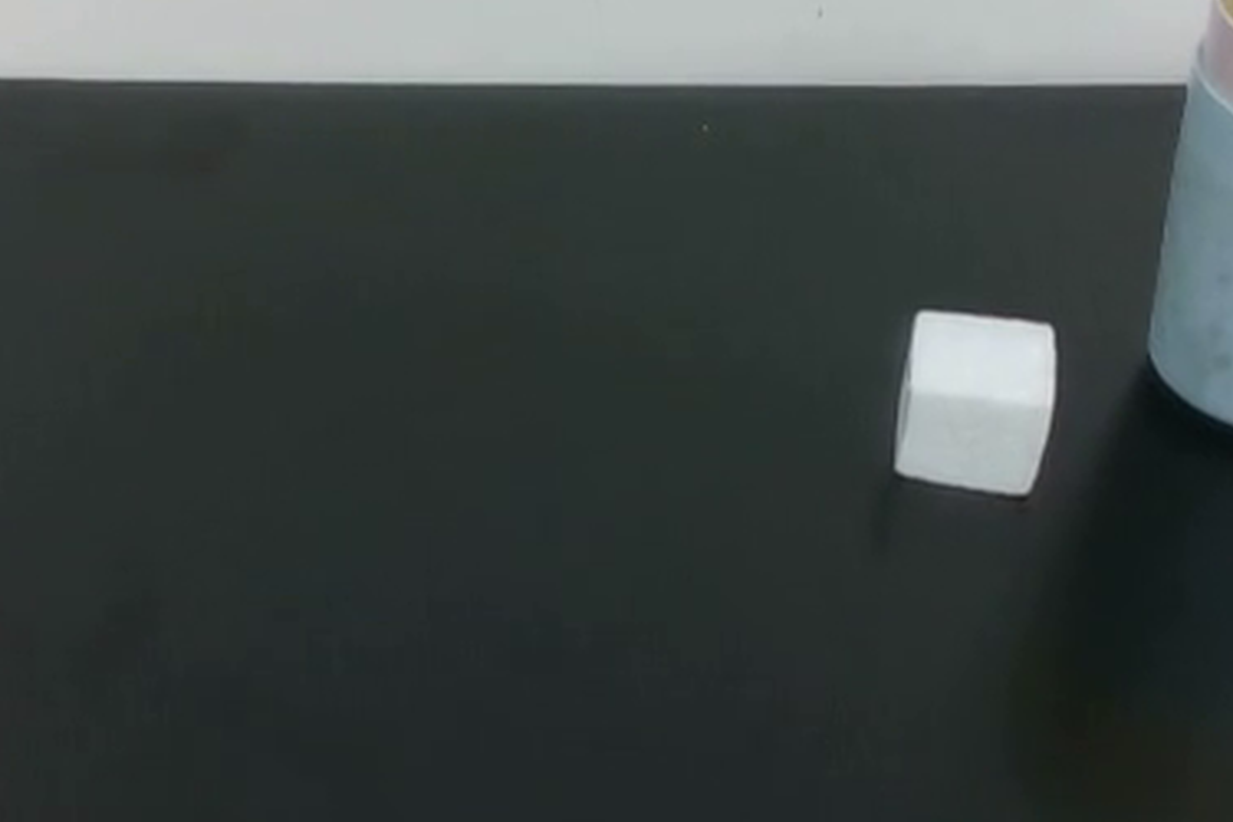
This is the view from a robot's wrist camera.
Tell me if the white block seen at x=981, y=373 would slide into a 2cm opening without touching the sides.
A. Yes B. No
B.
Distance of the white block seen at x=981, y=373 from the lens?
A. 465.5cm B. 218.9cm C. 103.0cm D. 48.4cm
D.
